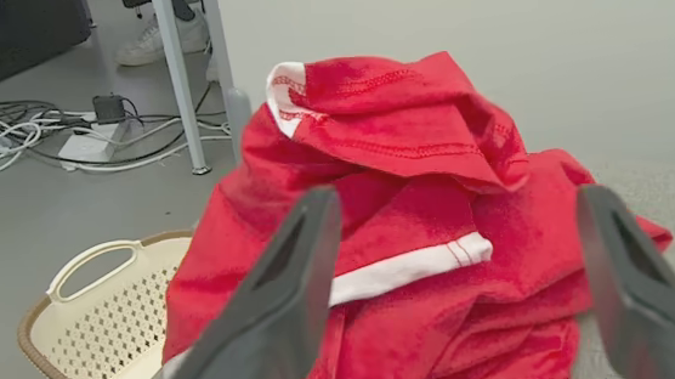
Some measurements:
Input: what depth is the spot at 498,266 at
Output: roughly 259 millimeters
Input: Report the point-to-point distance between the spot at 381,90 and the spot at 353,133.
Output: roughly 23 millimeters
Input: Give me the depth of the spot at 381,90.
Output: roughly 272 millimeters
